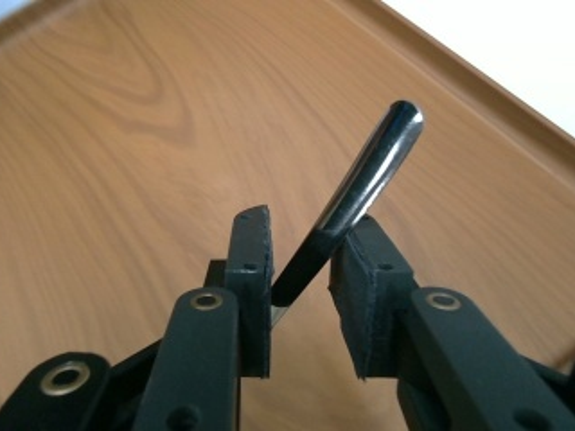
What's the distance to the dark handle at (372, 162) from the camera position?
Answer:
approx. 3.2 inches
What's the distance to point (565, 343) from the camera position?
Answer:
approx. 5.7 inches
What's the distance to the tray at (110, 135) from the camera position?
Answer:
approx. 8.0 inches
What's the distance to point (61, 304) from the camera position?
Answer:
approx. 6.7 inches
